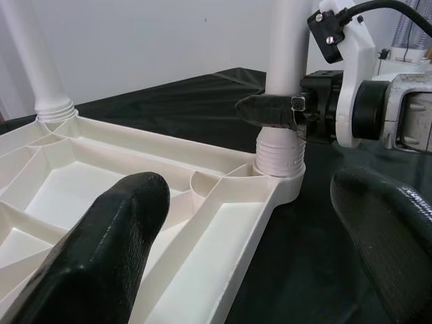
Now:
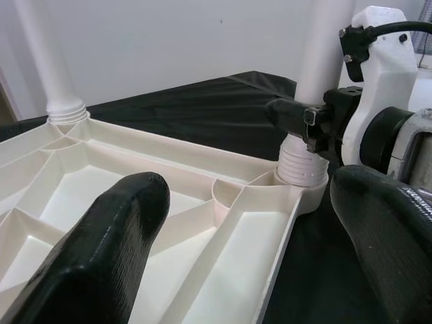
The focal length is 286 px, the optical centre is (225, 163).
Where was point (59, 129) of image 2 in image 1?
[47, 127]
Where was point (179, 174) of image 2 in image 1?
[160, 168]
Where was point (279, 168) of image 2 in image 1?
[257, 160]
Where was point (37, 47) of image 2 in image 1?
[20, 46]
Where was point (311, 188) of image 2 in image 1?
[288, 178]
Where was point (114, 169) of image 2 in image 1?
[101, 164]
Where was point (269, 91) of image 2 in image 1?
[252, 85]
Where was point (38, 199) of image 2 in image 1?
[23, 193]
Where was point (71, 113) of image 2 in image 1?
[59, 111]
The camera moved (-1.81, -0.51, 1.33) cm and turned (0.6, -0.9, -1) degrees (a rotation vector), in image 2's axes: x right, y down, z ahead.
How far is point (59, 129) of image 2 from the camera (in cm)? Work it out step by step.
Match in image 1: (47, 127)
Lens distortion: small
Without the rotation = (47, 127) rotated by (-0.6, 0.9, 1) degrees = (54, 127)
Parallax in x = 54 - 59 = -5 px, too small to triangulate
Estimated depth ≈ 38.1 cm
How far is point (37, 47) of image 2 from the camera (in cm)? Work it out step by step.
Match in image 1: (20, 46)
Lens distortion: small
Without the rotation = (20, 46) rotated by (-0.6, 0.9, 1) degrees = (30, 47)
Parallax in x = 30 - 37 = -7 px, too small to triangulate
Estimated depth ≈ 33.2 cm
